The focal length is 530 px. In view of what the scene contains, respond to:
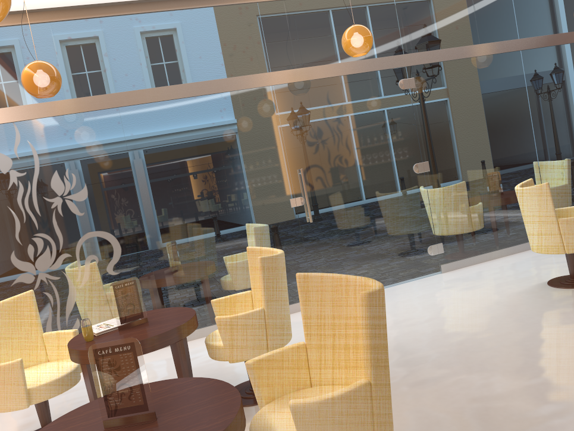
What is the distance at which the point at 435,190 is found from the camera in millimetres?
6316

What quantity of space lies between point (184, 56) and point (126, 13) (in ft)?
2.25

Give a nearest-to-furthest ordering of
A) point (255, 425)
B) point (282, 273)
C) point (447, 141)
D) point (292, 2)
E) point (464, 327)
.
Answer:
point (255, 425), point (282, 273), point (464, 327), point (292, 2), point (447, 141)

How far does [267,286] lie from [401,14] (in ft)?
13.5

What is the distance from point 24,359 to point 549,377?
3656 millimetres

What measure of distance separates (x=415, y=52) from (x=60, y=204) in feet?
14.0

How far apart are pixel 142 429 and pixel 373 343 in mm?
930

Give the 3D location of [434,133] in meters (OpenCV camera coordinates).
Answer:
(1.77, -0.98, 6.29)

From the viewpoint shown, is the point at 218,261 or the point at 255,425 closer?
the point at 255,425

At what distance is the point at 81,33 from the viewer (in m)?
5.21

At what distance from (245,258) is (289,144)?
1332 mm

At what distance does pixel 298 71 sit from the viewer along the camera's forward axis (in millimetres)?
5809

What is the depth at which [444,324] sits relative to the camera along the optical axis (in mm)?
4542

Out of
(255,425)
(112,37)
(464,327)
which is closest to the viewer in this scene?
(255,425)

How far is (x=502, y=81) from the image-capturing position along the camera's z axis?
654cm

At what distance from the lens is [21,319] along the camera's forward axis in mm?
4017

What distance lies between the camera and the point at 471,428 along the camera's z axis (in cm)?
281

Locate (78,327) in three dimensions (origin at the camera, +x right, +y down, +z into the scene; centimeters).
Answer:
(-206, 111, 526)

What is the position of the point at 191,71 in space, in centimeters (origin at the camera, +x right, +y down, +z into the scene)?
(-99, -151, 551)

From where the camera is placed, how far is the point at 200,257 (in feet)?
18.3

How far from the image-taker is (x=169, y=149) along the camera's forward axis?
215 inches

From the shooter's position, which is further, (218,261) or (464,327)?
(218,261)
